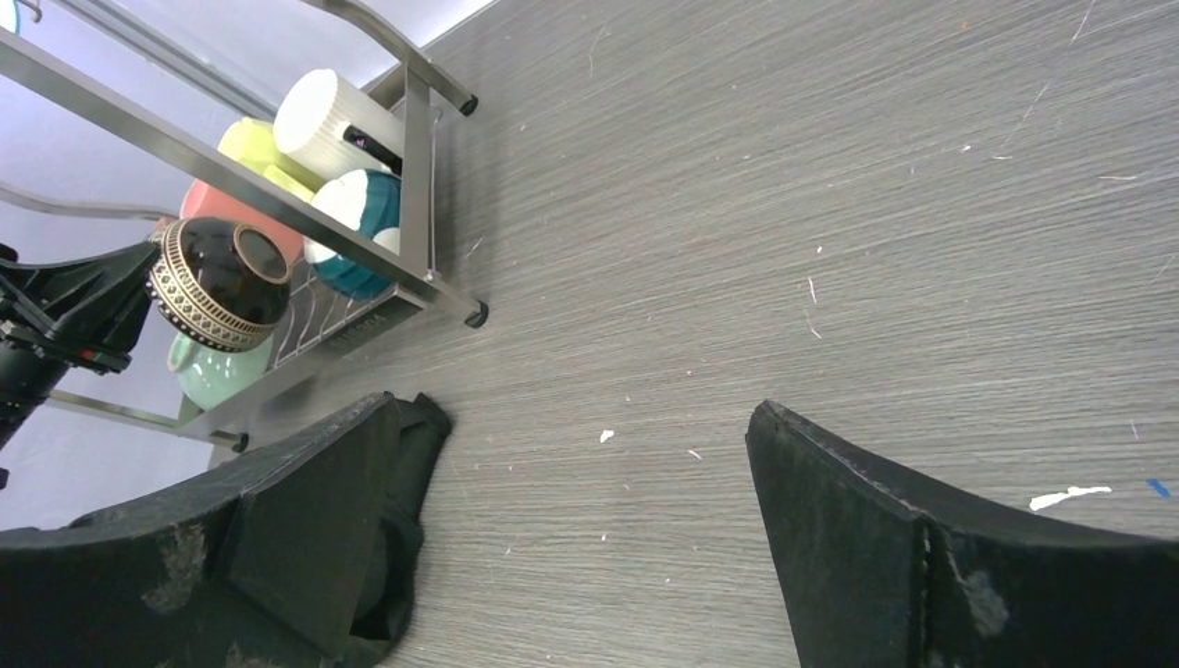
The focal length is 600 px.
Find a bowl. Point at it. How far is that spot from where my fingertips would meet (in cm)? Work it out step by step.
Where the fingertips would meet: at (570, 415), depth ~ 14.9 cm
Bowl: at (218, 279), depth ~ 42.6 cm
Forward = object depth - fingertip depth = 42.6 - 14.9 = 27.7 cm
Right of the fingertips ~ -25.7 cm
Down from the fingertips ~ -6.3 cm
Straight-line distance = sqrt(forward**2 + right**2 + down**2) = sqrt(27.7**2 + (-25.7)**2 + (-6.3)**2) = 38.3 cm
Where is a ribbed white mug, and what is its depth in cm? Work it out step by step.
Position in the image: (326, 110)
Opposite edges: (287, 96), (389, 171)
Size in the image = sqrt((389 - 287)**2 + (171 - 96)**2) = 127 px
True size ~ 11.5 cm
Depth = focal length * true size / size in the image = 600 * 11.5 / 127 = 54.3 cm
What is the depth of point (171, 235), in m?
0.426
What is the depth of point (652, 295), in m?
0.402
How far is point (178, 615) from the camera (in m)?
0.069
